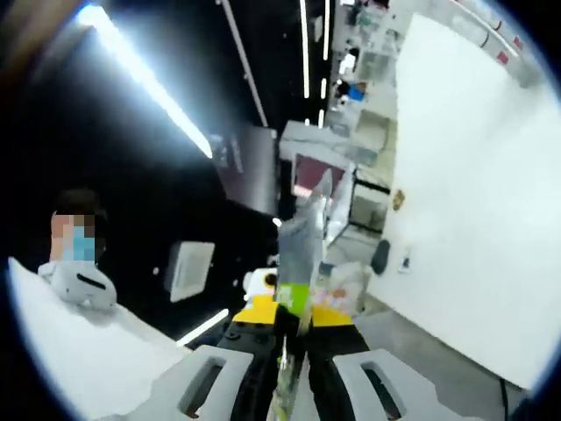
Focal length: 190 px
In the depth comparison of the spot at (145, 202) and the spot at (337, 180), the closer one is the spot at (337, 180).
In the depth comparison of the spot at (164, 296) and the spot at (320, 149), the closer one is the spot at (320, 149).
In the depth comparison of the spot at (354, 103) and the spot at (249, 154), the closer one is the spot at (249, 154).
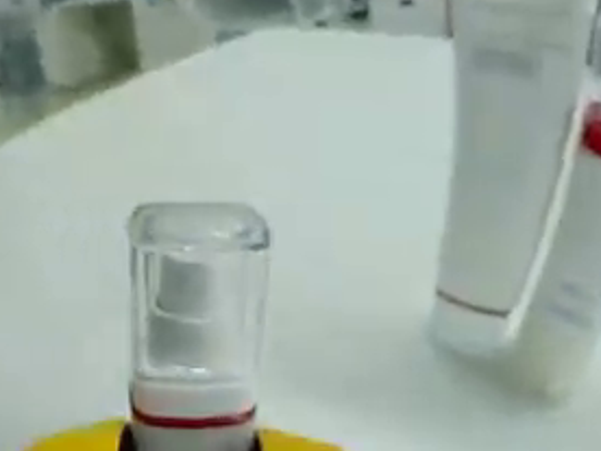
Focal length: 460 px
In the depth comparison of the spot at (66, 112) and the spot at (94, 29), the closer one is the spot at (66, 112).
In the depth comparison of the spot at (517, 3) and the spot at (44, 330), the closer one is the spot at (517, 3).
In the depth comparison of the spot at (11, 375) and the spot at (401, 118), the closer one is the spot at (11, 375).
